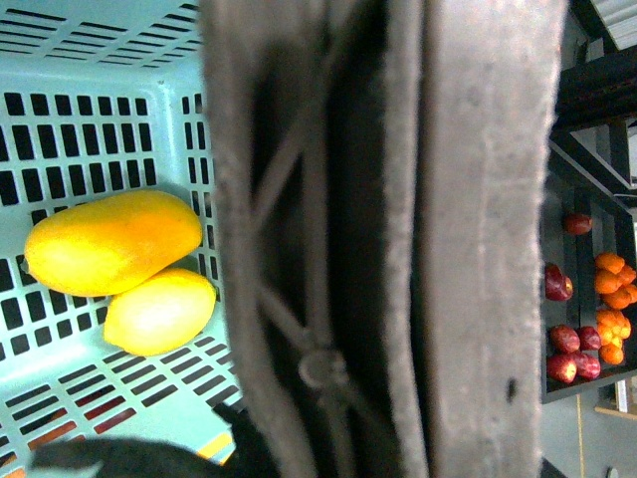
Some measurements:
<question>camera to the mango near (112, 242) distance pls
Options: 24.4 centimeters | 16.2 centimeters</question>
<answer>24.4 centimeters</answer>
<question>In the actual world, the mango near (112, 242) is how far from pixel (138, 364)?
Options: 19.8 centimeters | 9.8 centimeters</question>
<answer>9.8 centimeters</answer>
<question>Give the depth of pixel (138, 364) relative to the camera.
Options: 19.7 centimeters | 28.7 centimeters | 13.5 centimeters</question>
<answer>28.7 centimeters</answer>
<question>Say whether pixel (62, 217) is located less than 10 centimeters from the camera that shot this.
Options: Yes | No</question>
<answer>No</answer>
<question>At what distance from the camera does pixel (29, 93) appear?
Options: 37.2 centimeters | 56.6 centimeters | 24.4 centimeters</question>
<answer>24.4 centimeters</answer>
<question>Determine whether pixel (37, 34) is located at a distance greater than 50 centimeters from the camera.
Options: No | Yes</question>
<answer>No</answer>
